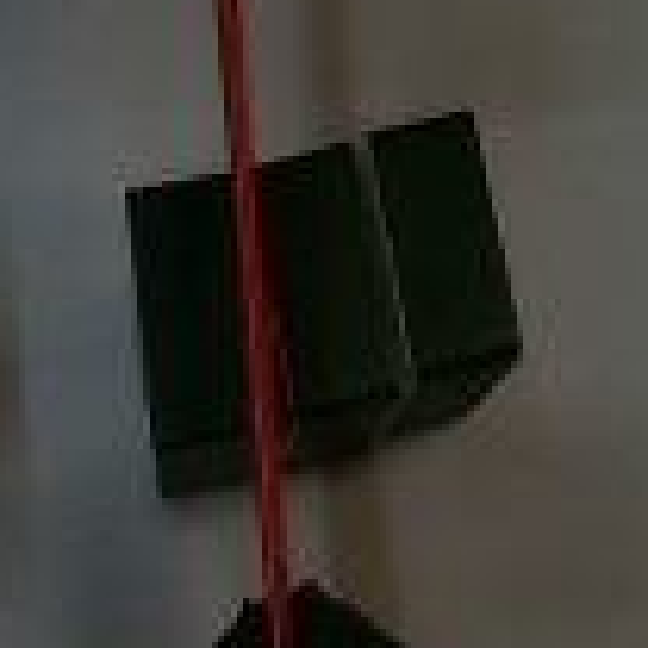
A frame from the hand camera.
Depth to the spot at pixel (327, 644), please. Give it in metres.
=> 0.118 m.
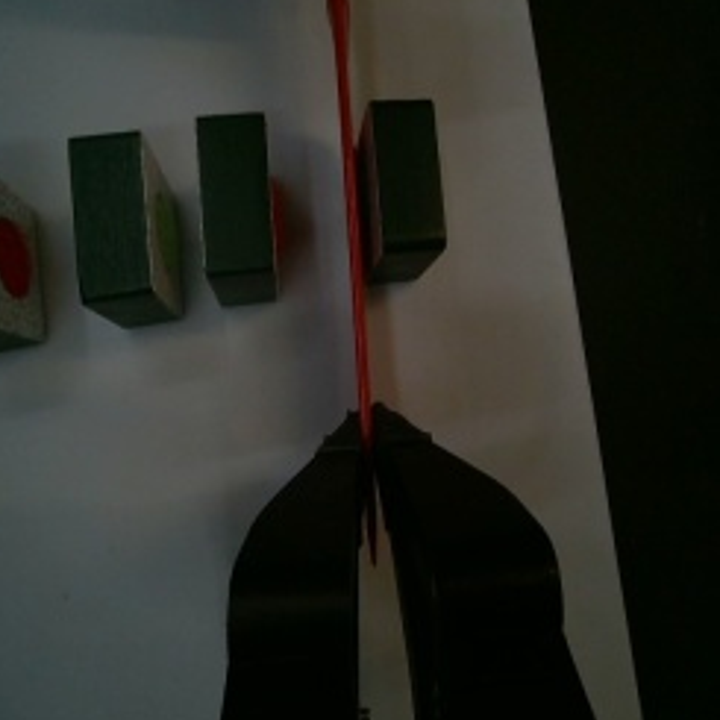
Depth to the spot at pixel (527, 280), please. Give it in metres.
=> 0.169 m.
